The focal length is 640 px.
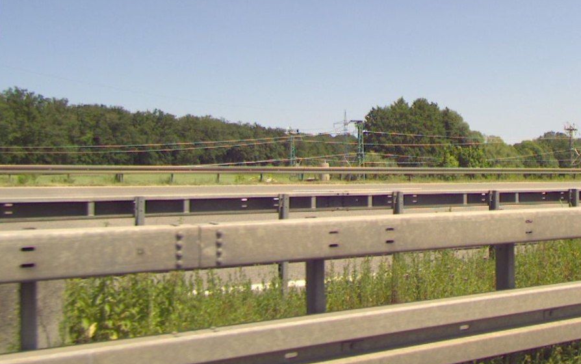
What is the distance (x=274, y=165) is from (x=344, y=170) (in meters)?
6.05

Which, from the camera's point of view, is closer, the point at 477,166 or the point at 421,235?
the point at 421,235

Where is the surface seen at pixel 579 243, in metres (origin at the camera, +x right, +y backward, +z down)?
(2.57, -5.47, 0.53)

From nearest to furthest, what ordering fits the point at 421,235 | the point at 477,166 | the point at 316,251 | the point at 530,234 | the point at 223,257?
the point at 223,257
the point at 316,251
the point at 421,235
the point at 530,234
the point at 477,166

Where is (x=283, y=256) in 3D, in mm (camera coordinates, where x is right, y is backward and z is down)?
(-28, -3066, 333)

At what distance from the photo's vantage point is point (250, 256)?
9.66ft

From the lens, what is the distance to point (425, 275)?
5.71 metres

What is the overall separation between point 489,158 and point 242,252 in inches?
1560

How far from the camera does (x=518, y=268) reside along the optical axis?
18.5 ft

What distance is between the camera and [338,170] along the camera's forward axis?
30.7m

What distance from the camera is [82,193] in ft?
18.2

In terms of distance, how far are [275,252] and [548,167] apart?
119ft

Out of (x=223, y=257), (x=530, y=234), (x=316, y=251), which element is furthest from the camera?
(x=530, y=234)

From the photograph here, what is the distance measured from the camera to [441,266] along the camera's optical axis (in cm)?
573

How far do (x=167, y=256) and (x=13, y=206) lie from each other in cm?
313

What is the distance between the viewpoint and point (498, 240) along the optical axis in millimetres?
3819

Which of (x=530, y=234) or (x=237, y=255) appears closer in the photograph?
(x=237, y=255)

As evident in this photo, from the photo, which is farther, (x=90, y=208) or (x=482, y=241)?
(x=90, y=208)

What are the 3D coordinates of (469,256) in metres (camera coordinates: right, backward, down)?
(1.66, -5.82, 0.67)

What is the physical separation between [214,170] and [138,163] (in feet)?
10.8

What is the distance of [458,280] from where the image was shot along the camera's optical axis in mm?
5231

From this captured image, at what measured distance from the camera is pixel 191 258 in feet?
9.44

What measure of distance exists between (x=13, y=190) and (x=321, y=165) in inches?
983
